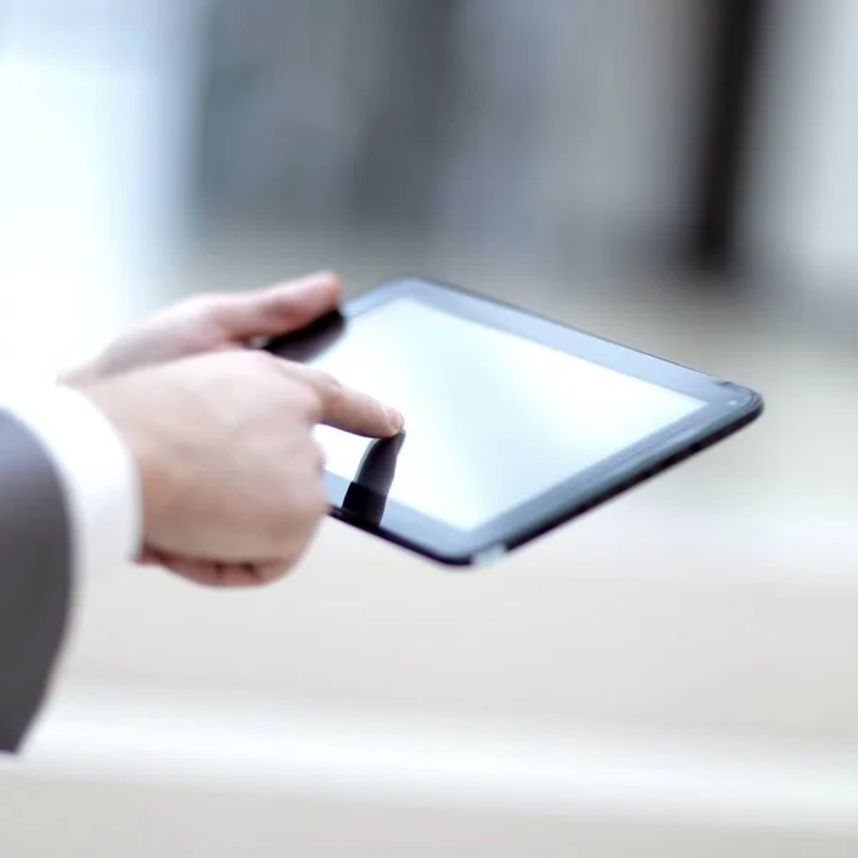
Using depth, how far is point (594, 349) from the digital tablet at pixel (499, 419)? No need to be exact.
68 mm

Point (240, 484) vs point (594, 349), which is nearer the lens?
point (240, 484)

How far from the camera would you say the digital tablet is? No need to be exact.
1105 mm

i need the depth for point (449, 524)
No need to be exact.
1023 mm

